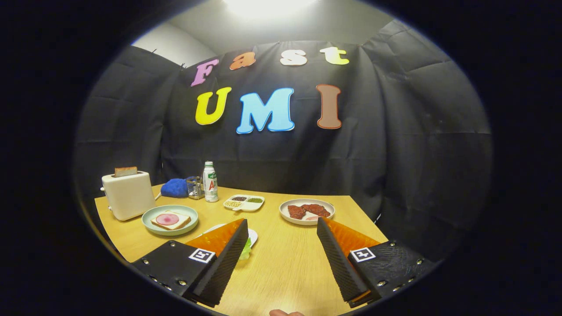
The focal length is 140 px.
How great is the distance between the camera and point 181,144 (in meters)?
0.740

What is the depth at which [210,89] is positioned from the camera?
2.278 ft

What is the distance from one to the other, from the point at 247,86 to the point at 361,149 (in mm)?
676

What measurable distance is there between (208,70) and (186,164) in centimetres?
77.6

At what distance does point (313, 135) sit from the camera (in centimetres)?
59.3

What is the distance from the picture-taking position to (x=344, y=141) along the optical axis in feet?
1.907

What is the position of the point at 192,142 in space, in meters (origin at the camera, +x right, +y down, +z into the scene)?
(-0.554, -0.146, 0.722)

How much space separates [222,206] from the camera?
40.4 centimetres

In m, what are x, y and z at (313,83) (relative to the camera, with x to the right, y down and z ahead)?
(0.136, -0.445, 0.585)

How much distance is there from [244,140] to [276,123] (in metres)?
0.178

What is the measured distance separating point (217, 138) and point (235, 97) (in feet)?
0.883

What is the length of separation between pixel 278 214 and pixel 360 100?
2.141ft

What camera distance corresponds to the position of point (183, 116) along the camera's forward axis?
72.5 centimetres

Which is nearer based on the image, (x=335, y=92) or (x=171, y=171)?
(x=335, y=92)

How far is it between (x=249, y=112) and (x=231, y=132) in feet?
0.478

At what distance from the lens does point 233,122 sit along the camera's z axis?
2.164 ft

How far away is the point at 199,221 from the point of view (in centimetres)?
28.3

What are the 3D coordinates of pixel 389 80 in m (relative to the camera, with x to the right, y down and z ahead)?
(0.515, -0.470, 0.445)

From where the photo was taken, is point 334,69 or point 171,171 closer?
point 334,69

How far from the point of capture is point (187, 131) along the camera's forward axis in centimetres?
72.4
